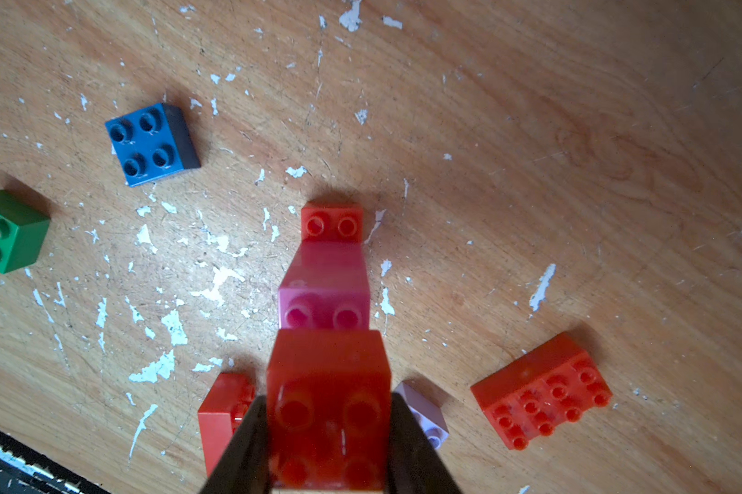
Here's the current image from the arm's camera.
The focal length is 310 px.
Where would the red studded plastic brick near (x=540, y=394) land, top or bottom, once the image is given a quarter-turn counterclockwise? top
Does hugging the right side of the frame give more or less clearance from the blue brick near (x=150, y=136) than hugging the left side? more
In a horizontally mirrored copy of this shot, the blue brick near (x=150, y=136) sits on which side of the red studded plastic brick near (x=540, y=394), left or right? right
Using screen coordinates where y increases downward, is the dy needed to move a cursor from the blue brick near (x=150, y=136) to the red studded plastic brick near (x=540, y=394) negative or positive? positive
